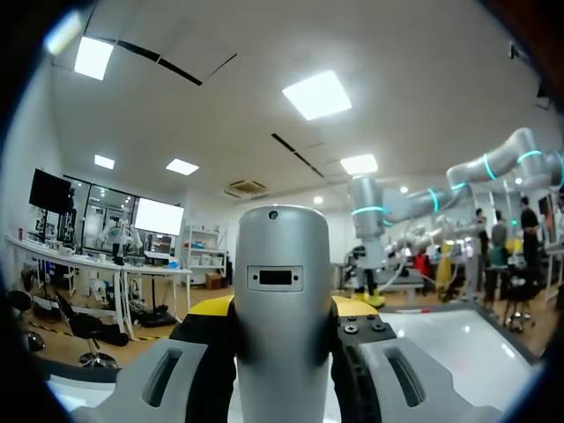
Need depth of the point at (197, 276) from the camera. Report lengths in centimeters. approx. 416.5 cm
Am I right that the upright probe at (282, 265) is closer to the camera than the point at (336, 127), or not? yes
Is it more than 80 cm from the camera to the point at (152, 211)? yes
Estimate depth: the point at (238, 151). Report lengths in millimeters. approx. 2958 mm
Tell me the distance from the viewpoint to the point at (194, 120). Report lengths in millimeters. approx. 2082 mm
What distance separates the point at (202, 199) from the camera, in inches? approx. 186.7 in
